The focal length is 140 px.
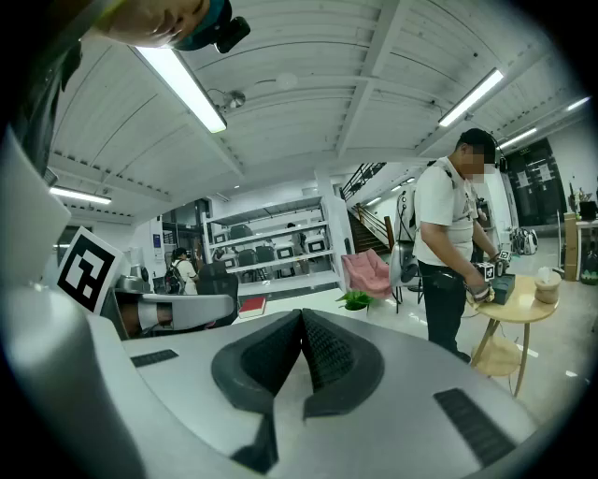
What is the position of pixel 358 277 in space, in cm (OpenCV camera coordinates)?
(81.6, 52.0, 192.0)

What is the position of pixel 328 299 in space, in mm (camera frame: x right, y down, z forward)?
(201, 438, 1002)

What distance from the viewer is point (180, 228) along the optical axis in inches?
198.41

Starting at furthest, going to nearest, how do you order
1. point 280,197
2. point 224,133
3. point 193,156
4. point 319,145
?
point 280,197
point 319,145
point 193,156
point 224,133

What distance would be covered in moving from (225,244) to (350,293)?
1.955m

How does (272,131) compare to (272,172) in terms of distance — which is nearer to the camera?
(272,131)

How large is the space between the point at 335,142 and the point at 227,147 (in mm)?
1922

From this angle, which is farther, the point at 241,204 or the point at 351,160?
the point at 241,204

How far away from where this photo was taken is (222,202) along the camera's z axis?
285.78 inches

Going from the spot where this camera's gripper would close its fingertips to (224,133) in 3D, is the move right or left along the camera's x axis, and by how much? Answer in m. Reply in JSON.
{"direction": "left", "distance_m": 1.083}

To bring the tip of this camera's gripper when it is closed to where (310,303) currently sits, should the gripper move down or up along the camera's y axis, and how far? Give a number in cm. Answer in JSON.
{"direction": "down", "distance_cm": 40.9}

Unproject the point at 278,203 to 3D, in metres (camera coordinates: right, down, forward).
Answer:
(-0.335, -0.559, 2.040)

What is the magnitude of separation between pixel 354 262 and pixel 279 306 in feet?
5.619

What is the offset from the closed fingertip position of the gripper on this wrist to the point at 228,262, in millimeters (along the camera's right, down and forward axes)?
(-1208, 300, 2080)

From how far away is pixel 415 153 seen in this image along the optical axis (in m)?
2.539

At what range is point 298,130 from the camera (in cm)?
189.4

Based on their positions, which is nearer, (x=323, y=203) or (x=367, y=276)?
(x=367, y=276)

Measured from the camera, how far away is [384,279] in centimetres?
194.2

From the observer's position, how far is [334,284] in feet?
8.628

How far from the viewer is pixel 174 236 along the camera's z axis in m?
4.728

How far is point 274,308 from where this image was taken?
1.003m

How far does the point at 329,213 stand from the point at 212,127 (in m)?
1.836

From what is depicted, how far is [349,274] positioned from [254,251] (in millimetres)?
1586

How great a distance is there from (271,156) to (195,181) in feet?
5.655

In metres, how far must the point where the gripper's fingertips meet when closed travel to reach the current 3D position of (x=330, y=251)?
1.977

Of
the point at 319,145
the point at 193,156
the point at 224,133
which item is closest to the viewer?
the point at 224,133

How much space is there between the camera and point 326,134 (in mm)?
2060
